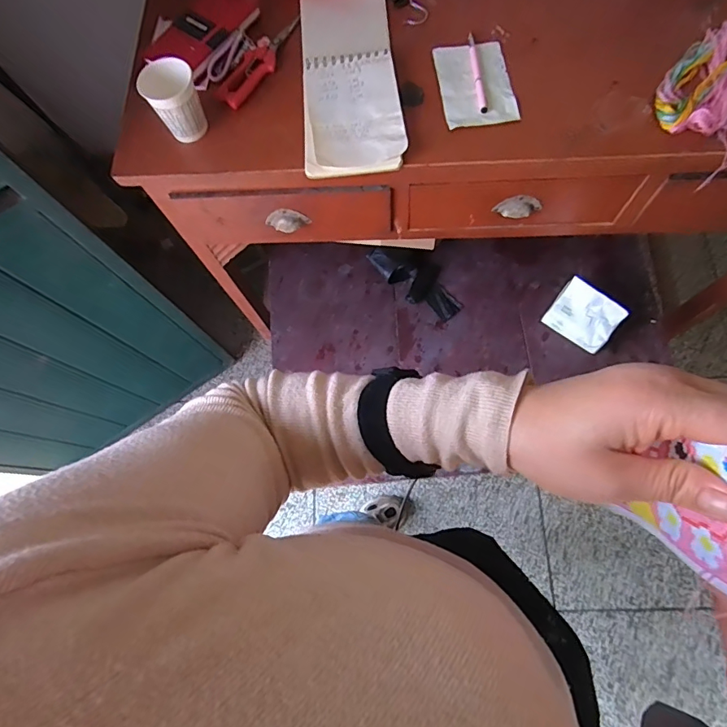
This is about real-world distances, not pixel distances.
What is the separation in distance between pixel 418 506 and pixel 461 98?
3.239ft

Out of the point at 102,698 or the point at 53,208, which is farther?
the point at 53,208

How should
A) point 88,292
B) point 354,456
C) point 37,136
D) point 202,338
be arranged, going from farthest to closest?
1. point 37,136
2. point 202,338
3. point 88,292
4. point 354,456

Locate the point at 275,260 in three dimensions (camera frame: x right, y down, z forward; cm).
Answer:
(-19.4, -22.6, 102.1)

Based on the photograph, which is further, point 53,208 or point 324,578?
point 53,208

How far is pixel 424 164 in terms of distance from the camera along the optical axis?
0.651 meters

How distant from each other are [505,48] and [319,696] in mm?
829

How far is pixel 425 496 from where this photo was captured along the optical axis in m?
1.286

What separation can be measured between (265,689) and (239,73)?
0.797m

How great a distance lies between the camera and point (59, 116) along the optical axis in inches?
51.13

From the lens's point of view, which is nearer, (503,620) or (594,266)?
(503,620)

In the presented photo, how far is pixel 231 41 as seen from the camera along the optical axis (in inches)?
28.01

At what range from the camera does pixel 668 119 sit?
62.4cm

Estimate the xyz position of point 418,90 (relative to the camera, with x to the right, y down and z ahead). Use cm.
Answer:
(8.0, -39.9, 68.1)

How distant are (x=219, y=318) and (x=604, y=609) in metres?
1.356

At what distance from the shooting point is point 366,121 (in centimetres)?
65.7

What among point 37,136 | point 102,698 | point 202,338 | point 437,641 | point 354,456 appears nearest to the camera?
point 102,698

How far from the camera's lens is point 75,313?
91.9cm

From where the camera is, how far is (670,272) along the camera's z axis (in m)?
1.402

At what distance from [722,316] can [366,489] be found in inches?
45.97

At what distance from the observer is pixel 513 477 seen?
50.04 inches

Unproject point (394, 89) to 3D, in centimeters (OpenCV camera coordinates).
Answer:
(4.5, -38.9, 66.2)

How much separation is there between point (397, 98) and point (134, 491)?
0.648 meters
